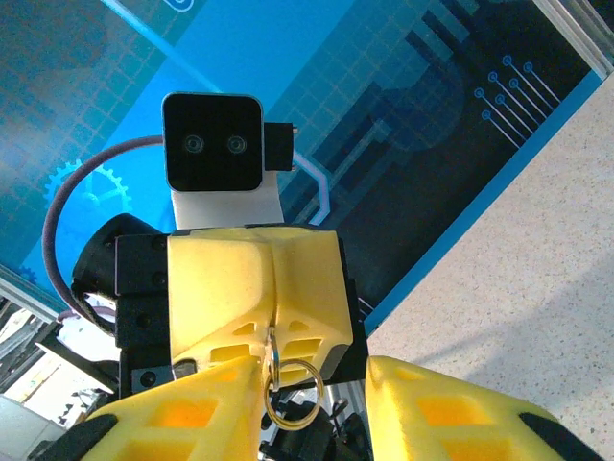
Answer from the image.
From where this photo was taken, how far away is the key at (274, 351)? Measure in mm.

96 mm.

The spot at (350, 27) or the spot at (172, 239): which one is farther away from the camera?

The spot at (350, 27).

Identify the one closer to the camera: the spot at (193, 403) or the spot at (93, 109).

The spot at (193, 403).

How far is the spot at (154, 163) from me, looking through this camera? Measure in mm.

691 mm.

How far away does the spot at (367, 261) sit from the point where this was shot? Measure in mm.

767 mm.

